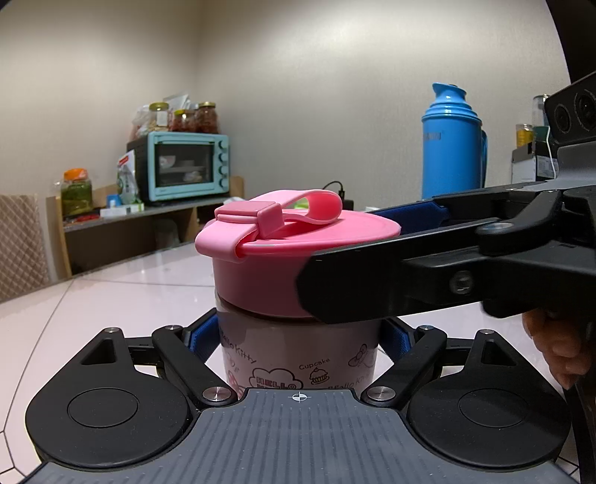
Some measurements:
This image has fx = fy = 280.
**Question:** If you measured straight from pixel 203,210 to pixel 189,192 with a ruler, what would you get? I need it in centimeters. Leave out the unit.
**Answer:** 10.4

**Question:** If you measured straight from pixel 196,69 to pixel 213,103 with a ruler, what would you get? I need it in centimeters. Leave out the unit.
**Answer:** 39.5

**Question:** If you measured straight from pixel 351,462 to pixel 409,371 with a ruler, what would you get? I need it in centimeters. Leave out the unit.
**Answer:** 3.7

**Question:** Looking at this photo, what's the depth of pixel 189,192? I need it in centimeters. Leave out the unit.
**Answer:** 115.8

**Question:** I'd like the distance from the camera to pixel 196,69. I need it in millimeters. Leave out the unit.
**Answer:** 1305

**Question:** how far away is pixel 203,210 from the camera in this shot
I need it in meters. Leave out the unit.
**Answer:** 1.203

